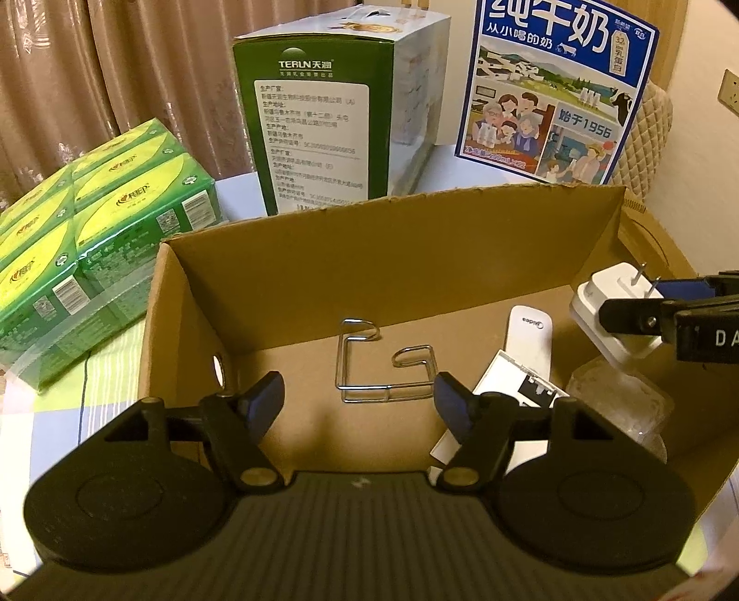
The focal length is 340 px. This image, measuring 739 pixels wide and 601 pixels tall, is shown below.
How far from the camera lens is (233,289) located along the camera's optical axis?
199mm

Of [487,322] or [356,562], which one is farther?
[487,322]

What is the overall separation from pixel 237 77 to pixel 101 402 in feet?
0.961

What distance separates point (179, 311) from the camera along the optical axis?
153 mm

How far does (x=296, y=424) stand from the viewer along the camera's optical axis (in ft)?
0.754

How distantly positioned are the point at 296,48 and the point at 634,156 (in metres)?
0.689

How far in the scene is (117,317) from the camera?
251 millimetres

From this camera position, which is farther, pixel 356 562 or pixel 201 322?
pixel 201 322

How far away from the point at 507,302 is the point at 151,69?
1188 millimetres

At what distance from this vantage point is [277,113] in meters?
0.235

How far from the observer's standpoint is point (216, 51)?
83.7 centimetres

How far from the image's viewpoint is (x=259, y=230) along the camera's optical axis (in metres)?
0.170

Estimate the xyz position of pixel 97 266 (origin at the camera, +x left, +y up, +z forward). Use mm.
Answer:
(206, 22, 212)

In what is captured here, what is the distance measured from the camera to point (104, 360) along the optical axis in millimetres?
250

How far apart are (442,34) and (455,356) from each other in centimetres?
34.0

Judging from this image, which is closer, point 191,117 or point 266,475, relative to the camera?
point 266,475

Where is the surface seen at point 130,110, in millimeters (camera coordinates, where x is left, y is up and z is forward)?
(745, 597, 813)

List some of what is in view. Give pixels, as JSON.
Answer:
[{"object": "wire clip", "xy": [387, 387]}]
